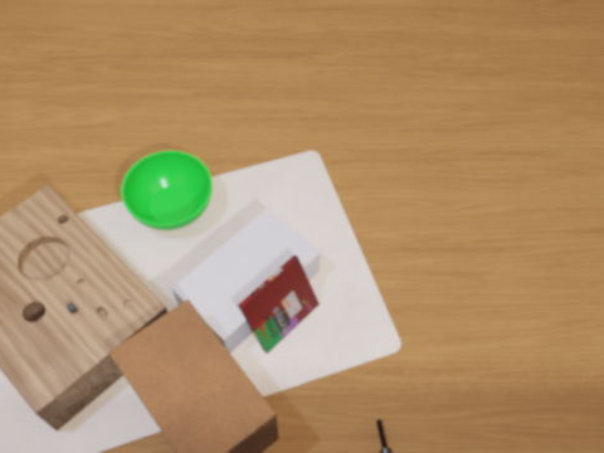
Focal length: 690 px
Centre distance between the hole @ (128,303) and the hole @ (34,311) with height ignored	0.085 m
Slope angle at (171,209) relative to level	0 deg
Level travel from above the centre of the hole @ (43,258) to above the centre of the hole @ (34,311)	0.056 m
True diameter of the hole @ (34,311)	0.021 m
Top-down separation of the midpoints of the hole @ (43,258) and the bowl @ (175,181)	0.143 m
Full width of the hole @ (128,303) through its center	0.009 m
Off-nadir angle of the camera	30 deg
